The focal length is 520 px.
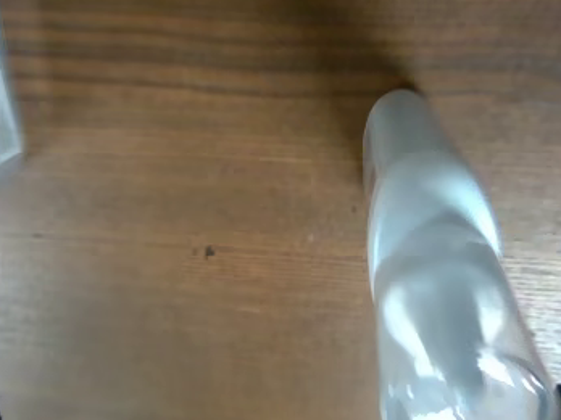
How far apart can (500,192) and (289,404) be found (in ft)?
0.498

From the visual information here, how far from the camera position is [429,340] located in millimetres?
96

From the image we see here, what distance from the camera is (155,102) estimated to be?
0.220 m

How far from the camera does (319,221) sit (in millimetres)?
233

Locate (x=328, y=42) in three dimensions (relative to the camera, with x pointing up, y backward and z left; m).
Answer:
(0.064, -0.204, -0.018)

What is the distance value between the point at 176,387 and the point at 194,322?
4.6cm

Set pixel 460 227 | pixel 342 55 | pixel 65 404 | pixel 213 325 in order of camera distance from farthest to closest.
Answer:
pixel 65 404
pixel 213 325
pixel 342 55
pixel 460 227

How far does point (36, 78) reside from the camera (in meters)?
0.222

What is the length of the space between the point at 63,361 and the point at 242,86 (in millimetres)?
185

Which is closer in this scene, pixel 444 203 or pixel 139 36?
pixel 444 203

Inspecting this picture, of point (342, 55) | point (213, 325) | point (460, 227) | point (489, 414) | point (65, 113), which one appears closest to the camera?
point (489, 414)

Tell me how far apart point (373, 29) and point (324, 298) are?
0.120 m

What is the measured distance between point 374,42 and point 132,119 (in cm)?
10.4

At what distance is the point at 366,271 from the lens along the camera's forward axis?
24.0 cm

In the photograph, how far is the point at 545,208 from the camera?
21.9cm

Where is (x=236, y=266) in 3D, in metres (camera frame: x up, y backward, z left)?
(-0.027, -0.246, 0.021)

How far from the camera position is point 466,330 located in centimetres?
9.4

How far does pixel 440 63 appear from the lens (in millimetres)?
202

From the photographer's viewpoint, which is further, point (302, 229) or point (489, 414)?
point (302, 229)

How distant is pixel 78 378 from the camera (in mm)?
287

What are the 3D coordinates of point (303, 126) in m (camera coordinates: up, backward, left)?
(0.034, -0.217, -0.009)

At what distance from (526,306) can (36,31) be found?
24.3 cm

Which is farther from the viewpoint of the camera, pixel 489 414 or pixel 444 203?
pixel 444 203
